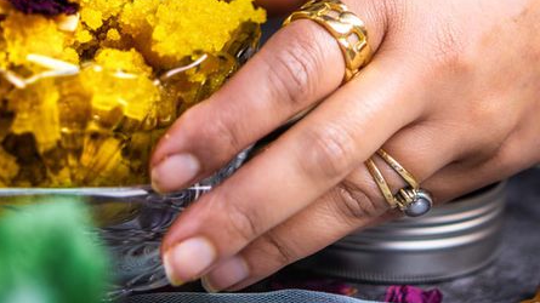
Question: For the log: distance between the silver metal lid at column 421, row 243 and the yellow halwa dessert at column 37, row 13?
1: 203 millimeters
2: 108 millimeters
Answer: 2

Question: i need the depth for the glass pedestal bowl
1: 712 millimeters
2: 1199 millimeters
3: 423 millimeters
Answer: 3

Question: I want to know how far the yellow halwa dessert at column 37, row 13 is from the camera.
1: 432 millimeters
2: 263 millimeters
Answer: 1

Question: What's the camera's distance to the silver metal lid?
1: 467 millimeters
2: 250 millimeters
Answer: 1

